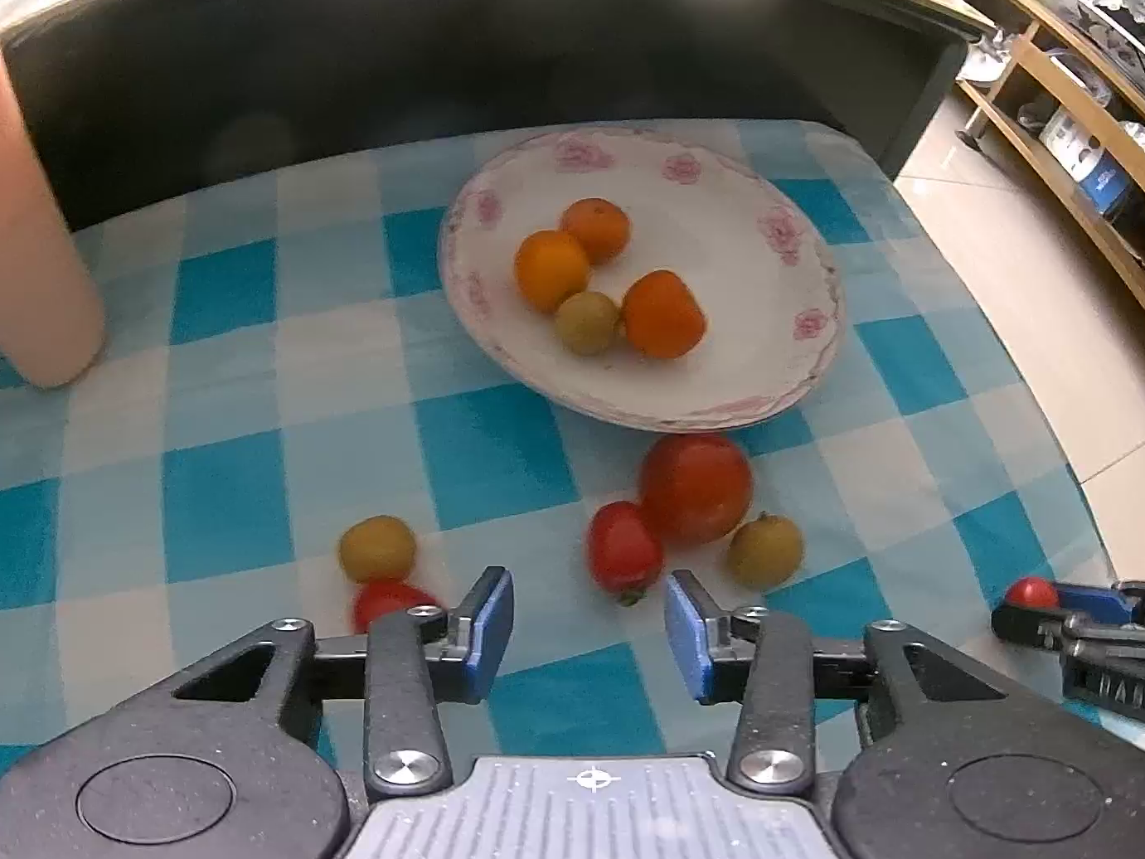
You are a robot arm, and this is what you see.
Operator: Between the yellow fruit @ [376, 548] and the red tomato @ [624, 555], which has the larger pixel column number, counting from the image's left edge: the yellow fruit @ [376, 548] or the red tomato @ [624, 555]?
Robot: The red tomato
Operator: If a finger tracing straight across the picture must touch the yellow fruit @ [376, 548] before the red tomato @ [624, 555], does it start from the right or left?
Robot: Left
